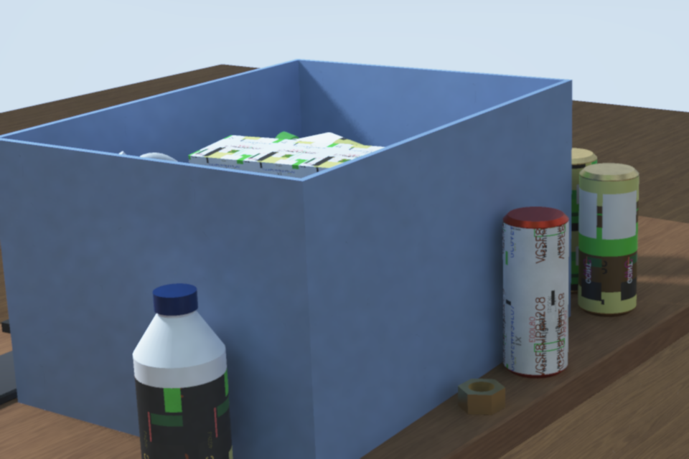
The spot at pixel (x=388, y=218) and the can at (x=535, y=291) are 17.8 cm apart.
The distance between the lens and the spot at pixel (x=37, y=254) is 108.4 cm.
In this image, the can at (x=535, y=291) is behind the bottle at (x=181, y=381) by roughly 19.1 cm.
The camera sees the spot at pixel (x=286, y=201) at a depth of 92.9 cm.
A straight line from the spot at pixel (x=37, y=254) to the bottle at (x=181, y=381) would be 21.3 cm long.
Relative to the camera, the spot at pixel (x=431, y=286) sits at a depth of 107.3 cm.
